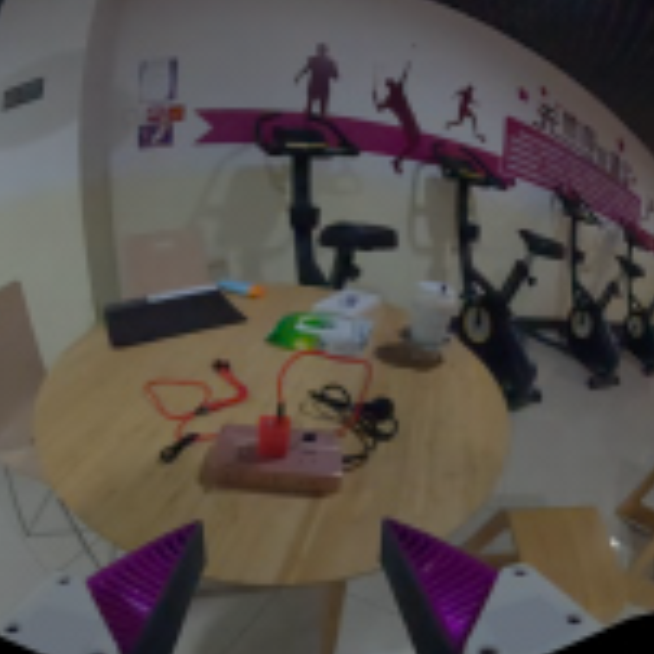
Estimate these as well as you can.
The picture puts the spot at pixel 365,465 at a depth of 0.48 m.
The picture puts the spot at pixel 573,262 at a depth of 2.75 m.
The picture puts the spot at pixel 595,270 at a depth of 3.27 m.
